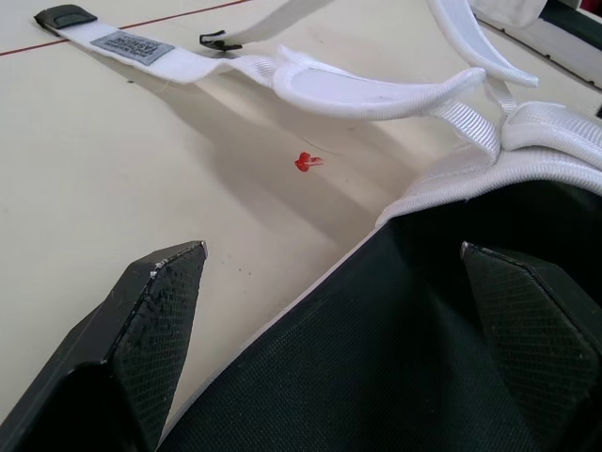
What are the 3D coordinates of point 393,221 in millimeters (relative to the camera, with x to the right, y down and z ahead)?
(28, -1, 116)

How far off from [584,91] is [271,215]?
1.035 ft

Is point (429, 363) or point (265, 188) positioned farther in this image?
point (265, 188)

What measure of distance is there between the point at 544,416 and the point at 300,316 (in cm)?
5.4

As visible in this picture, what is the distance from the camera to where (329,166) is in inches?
6.65

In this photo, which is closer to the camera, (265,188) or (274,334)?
(274,334)

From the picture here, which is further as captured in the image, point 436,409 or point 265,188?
point 265,188

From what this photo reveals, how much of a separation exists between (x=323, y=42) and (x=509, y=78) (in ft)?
0.450

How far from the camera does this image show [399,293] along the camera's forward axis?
4.18 inches

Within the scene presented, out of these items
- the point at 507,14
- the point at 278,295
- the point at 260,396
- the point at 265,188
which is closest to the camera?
the point at 260,396

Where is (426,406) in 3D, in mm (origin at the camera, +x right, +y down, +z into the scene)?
(31, 45, 92)

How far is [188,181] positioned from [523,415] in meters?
0.123

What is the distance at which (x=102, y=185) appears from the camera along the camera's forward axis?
12.9 cm

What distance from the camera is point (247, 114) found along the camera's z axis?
17.6 centimetres

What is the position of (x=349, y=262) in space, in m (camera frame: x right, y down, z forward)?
(0.014, 0.011, 0.111)

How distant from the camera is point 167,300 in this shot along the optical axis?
73 mm

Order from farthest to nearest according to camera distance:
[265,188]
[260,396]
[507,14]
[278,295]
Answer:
[507,14], [265,188], [278,295], [260,396]

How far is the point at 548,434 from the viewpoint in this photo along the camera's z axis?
0.064 m

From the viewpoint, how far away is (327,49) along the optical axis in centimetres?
23.6

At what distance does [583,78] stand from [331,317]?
14.46 inches

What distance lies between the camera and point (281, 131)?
175 mm

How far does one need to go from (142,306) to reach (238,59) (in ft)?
0.434

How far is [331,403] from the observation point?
86mm
